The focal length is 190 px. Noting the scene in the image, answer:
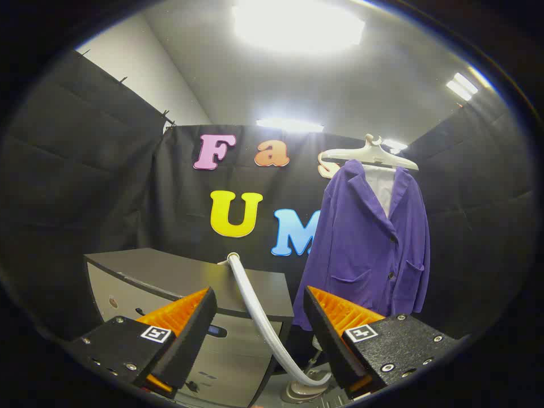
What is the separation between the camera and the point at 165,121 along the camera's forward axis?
4.023ft

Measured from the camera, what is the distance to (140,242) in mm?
943

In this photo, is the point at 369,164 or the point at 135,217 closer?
the point at 369,164

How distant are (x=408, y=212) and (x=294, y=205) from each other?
75.0 cm

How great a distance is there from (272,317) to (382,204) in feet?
1.632

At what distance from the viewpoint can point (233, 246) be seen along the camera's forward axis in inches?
43.09

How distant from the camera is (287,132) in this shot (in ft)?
4.468

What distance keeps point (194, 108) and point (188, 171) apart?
1823 mm

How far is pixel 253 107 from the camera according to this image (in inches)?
107.27

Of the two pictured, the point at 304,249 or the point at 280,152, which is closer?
the point at 304,249

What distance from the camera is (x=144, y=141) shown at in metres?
1.005

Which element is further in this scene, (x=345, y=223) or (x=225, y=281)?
(x=345, y=223)

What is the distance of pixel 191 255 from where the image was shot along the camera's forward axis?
1.026 metres

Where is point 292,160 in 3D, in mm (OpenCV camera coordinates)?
(144, -351, 1274)

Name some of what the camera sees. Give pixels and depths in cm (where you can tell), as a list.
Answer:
- white ribbed steamer hose (260, 309)
- dark tabletop (164, 272): 39.7 cm
- purple jacket (368, 243): 49.6 cm
- white hanger (370, 153)
- white garment (382, 187): 55.0 cm
- light-fronted cabinet (226, 351)

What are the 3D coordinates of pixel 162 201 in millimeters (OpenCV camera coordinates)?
(-694, -25, 1035)

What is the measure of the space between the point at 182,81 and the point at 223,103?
942 mm

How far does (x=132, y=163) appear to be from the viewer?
2.988ft
